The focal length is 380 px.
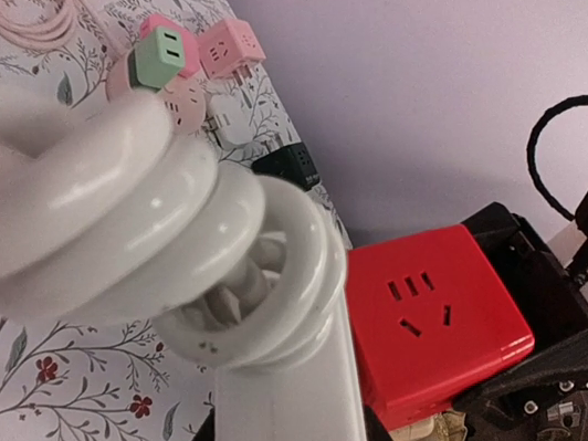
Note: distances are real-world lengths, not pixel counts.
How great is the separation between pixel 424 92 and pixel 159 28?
443 mm

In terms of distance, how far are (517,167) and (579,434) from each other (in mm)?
617

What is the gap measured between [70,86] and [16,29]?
0.068m

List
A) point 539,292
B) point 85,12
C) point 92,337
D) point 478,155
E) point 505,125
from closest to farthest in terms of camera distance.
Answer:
point 539,292 < point 92,337 < point 85,12 < point 505,125 < point 478,155

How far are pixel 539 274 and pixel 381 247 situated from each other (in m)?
0.096

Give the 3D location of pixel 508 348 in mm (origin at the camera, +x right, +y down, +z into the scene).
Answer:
(70, 41, 104)

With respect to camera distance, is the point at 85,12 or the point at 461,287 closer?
the point at 461,287

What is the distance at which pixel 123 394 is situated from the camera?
21.7 cm

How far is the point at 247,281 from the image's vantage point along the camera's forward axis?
0.062 metres

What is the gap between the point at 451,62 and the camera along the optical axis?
1.737 ft

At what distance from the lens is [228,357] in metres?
0.059

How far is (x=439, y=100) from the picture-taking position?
55.9 centimetres

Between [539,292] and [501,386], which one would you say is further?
[539,292]

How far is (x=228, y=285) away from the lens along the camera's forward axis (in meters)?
0.062

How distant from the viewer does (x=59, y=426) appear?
0.170m

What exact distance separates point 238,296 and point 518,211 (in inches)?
25.52

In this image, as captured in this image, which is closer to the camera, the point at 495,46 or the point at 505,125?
the point at 495,46

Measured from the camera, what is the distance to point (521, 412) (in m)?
0.138

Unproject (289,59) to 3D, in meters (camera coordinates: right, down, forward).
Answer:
(-0.008, -0.282, 0.619)

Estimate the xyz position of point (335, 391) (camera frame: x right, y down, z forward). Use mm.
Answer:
(8, 33, 68)

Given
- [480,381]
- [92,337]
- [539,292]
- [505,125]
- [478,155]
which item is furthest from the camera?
[478,155]

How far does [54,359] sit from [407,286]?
0.203 m

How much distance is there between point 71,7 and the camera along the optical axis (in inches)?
9.99
